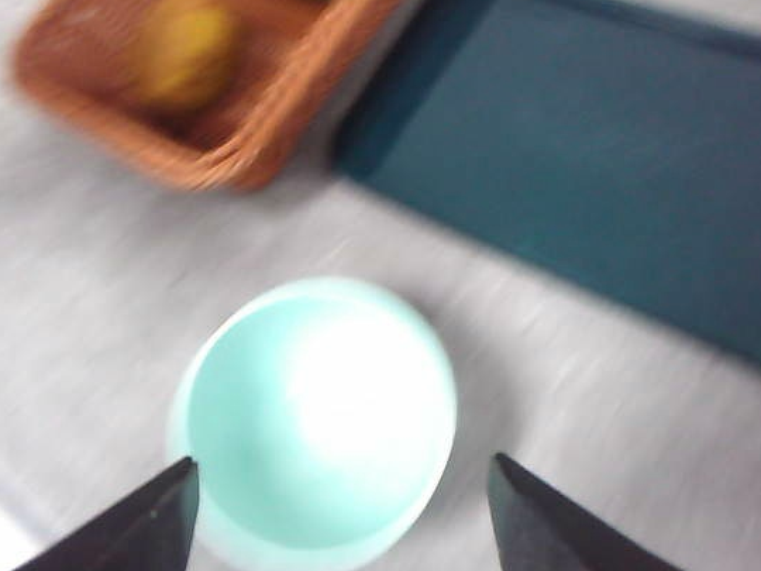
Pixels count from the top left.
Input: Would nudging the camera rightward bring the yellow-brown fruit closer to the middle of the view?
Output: no
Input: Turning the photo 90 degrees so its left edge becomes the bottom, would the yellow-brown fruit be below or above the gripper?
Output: below
